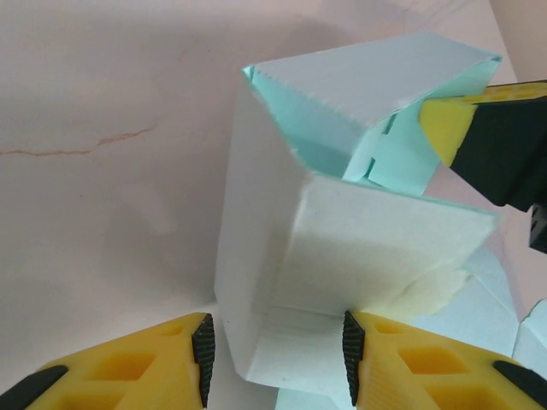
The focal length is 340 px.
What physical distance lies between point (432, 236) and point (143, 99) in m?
0.147

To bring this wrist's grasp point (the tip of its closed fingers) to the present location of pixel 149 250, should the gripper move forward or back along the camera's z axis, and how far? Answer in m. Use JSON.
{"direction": "forward", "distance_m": 0.058}

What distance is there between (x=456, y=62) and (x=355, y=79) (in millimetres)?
76

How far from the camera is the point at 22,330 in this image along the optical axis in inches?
4.70

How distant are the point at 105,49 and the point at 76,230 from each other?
0.090m

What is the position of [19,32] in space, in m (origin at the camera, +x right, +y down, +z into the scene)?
(-0.109, -0.074, 0.142)

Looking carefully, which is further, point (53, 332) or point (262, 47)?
point (262, 47)

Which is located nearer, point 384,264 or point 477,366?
point 477,366

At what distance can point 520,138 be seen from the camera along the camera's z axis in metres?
0.163

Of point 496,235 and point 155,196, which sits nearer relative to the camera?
point 155,196

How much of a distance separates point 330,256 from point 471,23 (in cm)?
57.7

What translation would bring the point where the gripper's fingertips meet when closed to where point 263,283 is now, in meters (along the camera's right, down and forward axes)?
(-0.004, -0.013, 0.002)

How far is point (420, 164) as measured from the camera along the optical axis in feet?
0.710

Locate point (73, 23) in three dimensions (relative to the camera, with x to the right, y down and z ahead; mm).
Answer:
(-94, -85, 156)

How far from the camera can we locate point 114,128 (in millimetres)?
156

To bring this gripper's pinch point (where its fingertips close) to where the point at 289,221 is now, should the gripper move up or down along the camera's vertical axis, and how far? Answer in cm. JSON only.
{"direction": "up", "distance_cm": 3.1}

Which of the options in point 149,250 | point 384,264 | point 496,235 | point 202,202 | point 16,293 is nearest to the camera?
point 384,264

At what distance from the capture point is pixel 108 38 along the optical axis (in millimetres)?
164

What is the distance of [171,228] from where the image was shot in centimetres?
16.0

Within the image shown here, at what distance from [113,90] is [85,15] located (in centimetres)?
3.9

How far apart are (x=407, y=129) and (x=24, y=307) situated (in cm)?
21.5

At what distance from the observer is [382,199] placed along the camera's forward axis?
7.4 cm

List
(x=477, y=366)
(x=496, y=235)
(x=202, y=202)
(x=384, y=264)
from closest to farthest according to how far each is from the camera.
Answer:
(x=477, y=366) → (x=384, y=264) → (x=202, y=202) → (x=496, y=235)

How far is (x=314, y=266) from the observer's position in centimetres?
8.6

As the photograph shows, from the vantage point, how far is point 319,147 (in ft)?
0.290

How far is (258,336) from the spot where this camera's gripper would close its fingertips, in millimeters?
14

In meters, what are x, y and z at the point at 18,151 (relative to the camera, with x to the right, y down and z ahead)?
(-0.101, -0.021, 0.132)
